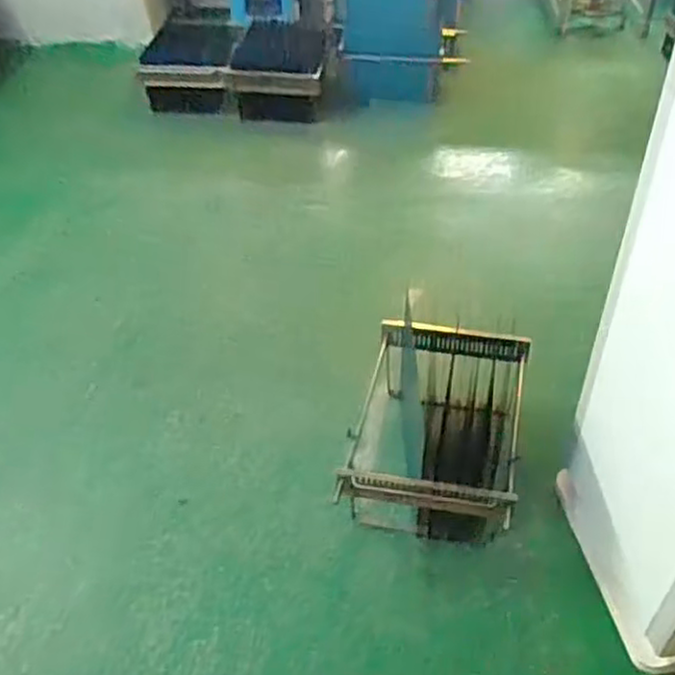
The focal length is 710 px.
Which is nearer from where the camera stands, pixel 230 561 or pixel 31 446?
pixel 230 561

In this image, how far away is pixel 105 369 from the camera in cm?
233.8

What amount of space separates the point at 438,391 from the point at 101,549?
92.1 centimetres

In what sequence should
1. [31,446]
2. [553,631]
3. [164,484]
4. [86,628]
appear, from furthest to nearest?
[31,446]
[164,484]
[86,628]
[553,631]

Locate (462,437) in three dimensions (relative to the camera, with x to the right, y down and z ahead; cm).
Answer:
(30.6, 24.5, 166.9)

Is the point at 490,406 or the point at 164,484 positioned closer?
the point at 490,406

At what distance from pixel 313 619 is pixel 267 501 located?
1.220ft

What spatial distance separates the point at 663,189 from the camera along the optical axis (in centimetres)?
122.4

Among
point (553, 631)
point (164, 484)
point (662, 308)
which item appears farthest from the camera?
point (164, 484)

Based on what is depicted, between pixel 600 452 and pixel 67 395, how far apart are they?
160.0 centimetres

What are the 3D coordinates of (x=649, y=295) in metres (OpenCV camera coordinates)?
(0.607, -0.081, 1.320)

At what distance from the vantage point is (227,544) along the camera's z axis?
1.763 metres

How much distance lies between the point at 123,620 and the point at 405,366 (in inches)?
36.85

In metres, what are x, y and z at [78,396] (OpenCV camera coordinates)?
(-0.778, 0.193, 2.280)

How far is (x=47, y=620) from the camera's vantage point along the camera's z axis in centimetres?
164.6

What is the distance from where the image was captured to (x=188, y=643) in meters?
1.549

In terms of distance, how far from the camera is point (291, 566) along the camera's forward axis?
1709 mm

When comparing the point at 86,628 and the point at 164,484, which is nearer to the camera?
the point at 86,628

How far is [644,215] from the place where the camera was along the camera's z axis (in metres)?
1.280

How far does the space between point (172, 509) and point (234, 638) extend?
429 mm

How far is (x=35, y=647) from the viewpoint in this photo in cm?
159.4

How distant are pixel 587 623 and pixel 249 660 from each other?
75.5 centimetres

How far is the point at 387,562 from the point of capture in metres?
1.669
